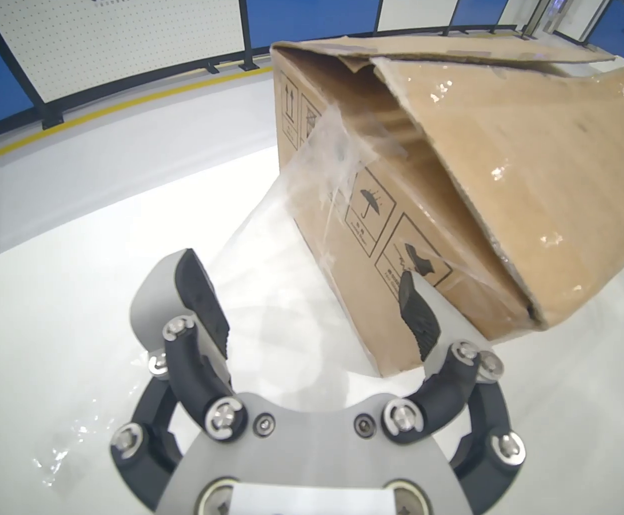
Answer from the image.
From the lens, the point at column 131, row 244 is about 26.1 cm away.
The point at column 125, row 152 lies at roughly 129.5 cm from the camera.
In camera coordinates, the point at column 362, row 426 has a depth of 6.1 cm.
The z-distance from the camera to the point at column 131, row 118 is 146.1 cm.
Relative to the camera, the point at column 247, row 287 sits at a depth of 24.5 cm.
